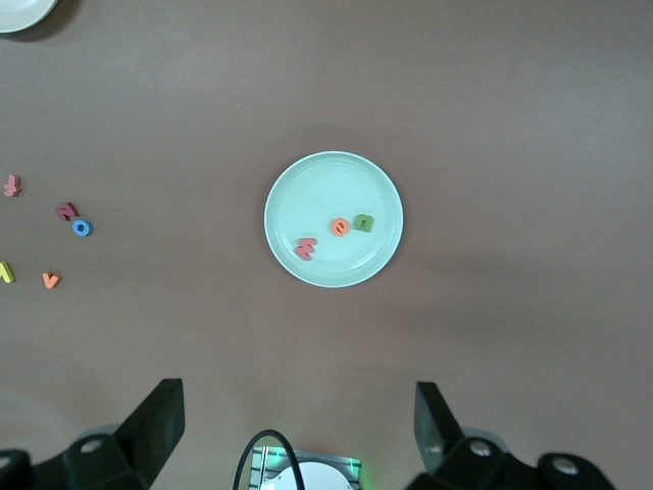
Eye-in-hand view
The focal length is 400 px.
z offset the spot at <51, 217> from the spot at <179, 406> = 450 millimeters
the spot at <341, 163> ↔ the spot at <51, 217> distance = 450 millimeters
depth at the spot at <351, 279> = 595 millimeters
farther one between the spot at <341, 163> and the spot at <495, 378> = the spot at <495, 378>
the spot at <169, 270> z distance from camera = 617 millimeters
